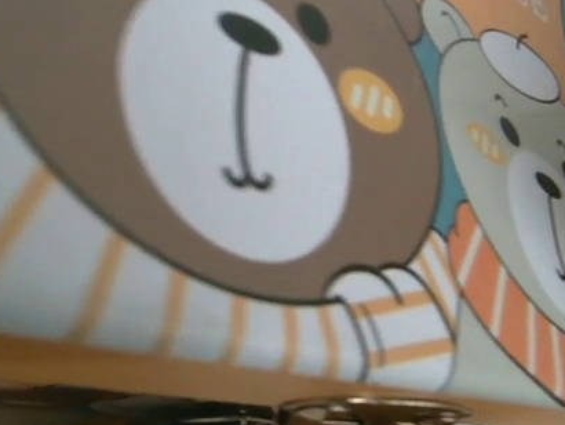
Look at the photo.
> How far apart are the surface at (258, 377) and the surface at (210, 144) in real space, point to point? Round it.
2 centimetres
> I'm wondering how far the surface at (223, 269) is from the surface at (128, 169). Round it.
1 centimetre
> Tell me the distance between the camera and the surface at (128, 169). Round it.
4 centimetres
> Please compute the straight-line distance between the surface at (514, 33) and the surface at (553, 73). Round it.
1 centimetre
